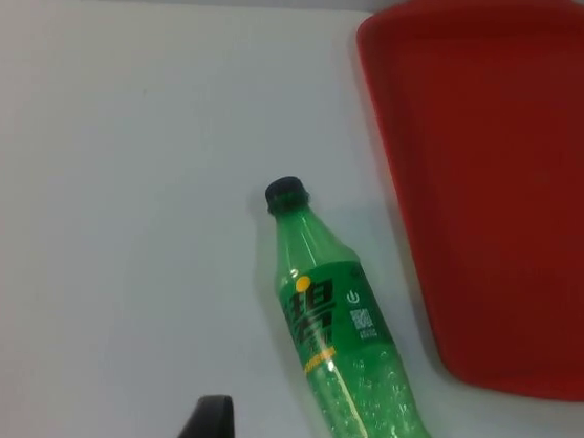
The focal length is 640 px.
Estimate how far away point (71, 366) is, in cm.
42.4
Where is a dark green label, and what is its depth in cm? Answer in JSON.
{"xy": [328, 303], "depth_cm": 39.7}
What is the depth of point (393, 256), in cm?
48.2
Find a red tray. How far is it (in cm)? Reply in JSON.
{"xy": [475, 81], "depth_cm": 57.2}
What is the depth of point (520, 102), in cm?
56.4
